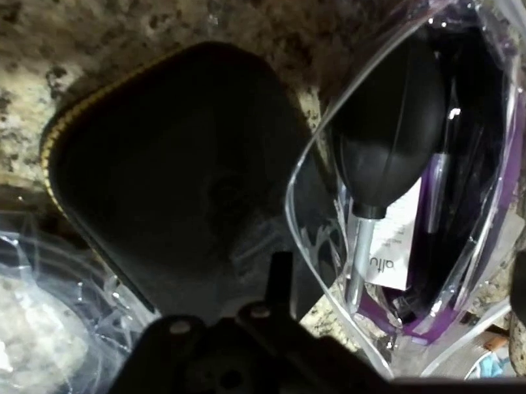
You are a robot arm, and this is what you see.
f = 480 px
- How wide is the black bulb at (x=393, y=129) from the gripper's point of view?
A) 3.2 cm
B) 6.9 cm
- B
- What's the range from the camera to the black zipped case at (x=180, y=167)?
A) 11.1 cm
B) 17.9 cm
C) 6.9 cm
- B
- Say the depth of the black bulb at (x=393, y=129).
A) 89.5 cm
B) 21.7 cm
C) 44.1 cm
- B
